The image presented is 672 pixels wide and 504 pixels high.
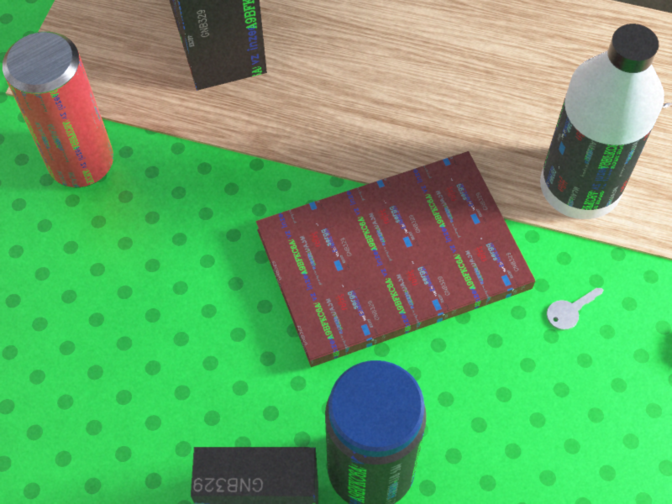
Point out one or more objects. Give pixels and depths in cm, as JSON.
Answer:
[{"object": "can", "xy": [59, 107], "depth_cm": 75.0}, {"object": "jar", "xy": [374, 433], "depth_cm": 61.5}]

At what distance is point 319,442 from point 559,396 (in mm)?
175

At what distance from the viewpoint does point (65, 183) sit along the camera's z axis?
839 mm

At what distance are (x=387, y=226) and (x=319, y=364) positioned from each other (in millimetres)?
118

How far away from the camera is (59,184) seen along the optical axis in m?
0.85

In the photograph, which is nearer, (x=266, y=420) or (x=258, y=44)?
(x=266, y=420)

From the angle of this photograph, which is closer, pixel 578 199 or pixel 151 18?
pixel 578 199

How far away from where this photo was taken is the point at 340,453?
636 millimetres

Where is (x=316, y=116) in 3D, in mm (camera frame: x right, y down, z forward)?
(-16, -111, 874)

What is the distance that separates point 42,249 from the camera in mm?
823

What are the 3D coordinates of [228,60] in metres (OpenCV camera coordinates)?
(-0.086, -0.155, 0.864)

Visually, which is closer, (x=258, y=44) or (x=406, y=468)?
(x=406, y=468)

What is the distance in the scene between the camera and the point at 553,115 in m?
0.87

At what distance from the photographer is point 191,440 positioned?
0.75m

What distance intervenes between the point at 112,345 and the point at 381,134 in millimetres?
271

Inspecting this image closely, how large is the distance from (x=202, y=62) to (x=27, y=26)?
0.18m

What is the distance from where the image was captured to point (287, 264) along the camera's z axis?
2.612 feet

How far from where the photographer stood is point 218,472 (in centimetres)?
65.3
